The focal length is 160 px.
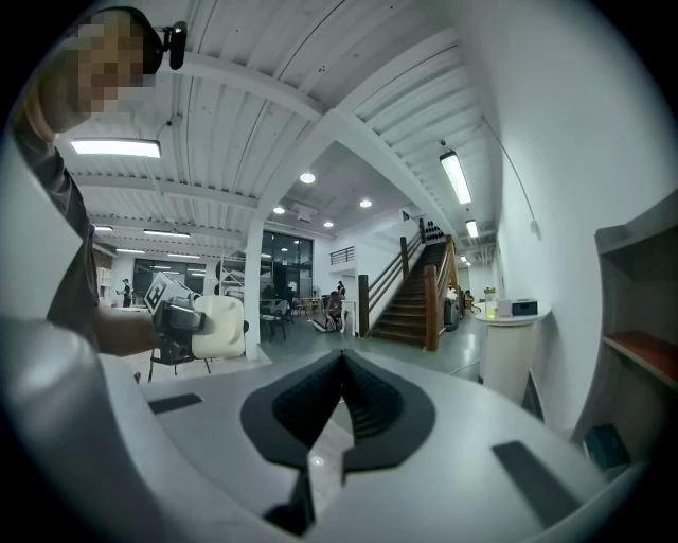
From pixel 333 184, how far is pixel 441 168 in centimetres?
430.8

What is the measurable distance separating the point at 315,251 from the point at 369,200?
3335 millimetres

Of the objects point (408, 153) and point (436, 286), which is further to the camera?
point (436, 286)

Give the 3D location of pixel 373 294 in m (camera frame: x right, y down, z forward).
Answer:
(0.702, 0.539, 3.509)

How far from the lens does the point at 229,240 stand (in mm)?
4459

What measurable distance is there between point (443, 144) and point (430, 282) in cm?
188.2

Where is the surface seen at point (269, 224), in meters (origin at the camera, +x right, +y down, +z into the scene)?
(-3.157, -2.003, 6.483)

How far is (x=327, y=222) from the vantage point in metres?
7.964

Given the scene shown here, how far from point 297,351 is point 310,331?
141.2 cm

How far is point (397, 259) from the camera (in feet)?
14.965

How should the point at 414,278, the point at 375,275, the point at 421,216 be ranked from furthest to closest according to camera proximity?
1. the point at 421,216
2. the point at 414,278
3. the point at 375,275

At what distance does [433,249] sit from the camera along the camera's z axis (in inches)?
212.52

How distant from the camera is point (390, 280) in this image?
4.132 m

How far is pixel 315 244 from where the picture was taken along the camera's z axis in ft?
24.407

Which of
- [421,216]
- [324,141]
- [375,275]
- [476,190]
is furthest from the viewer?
[421,216]

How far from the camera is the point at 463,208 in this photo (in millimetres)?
2844

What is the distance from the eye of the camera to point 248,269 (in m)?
2.802

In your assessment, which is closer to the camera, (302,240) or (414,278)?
(414,278)

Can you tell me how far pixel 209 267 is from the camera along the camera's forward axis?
5060 mm

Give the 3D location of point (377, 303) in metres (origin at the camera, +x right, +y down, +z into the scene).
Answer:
(0.824, 0.778, 3.602)

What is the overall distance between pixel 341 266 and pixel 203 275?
18.086ft

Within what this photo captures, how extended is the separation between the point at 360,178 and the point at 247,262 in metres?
4.550

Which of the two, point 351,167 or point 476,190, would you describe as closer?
point 476,190
